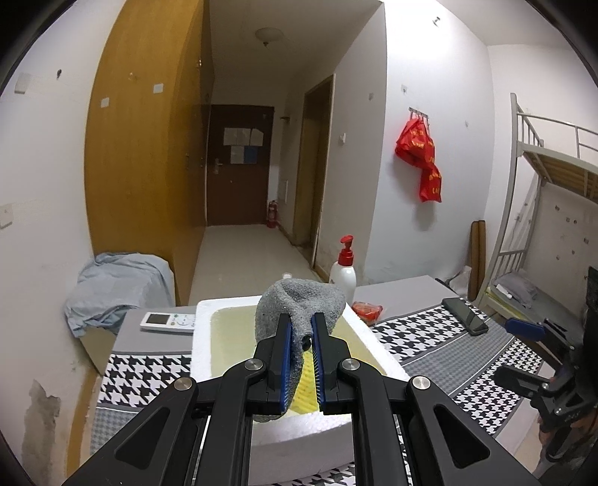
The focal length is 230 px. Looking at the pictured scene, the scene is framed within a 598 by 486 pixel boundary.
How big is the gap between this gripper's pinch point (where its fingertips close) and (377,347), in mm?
112

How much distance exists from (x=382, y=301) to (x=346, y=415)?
48.2 centimetres

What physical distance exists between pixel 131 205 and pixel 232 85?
120.94 inches

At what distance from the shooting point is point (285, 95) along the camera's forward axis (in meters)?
3.131

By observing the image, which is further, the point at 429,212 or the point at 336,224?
the point at 336,224

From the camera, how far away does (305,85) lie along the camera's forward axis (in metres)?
2.347

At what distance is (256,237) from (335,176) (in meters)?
1.758

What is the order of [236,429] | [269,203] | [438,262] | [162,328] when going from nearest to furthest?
[236,429], [162,328], [438,262], [269,203]

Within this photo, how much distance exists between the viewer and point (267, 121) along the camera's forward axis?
128.36 inches

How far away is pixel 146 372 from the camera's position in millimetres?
294

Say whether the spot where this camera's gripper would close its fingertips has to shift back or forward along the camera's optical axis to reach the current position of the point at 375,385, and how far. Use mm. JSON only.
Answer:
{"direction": "back", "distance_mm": 64}

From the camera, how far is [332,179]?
1.940 meters

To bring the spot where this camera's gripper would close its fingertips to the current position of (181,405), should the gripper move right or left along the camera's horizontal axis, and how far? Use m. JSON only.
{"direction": "left", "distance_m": 0.037}

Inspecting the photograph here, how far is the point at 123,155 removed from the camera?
0.902m

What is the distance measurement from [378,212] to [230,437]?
1.541 meters

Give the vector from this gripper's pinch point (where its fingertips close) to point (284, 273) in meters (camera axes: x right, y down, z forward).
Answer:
(-0.162, 0.105, 2.222)

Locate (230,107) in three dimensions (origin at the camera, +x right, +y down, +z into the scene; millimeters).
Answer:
(-1136, -2442, 2979)

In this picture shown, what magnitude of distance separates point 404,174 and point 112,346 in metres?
2.002

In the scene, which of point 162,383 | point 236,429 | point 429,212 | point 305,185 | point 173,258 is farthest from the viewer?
point 305,185

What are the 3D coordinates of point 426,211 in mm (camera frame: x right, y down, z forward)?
(984, -381, 1583)

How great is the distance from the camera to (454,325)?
0.478 m

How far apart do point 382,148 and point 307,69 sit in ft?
6.699

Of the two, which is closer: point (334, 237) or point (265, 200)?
point (334, 237)

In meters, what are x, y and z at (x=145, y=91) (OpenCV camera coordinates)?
(-0.861, -0.935, 0.790)

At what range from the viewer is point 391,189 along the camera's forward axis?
4.606ft

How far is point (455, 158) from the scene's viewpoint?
147.9cm

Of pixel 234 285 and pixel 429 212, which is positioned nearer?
pixel 429 212
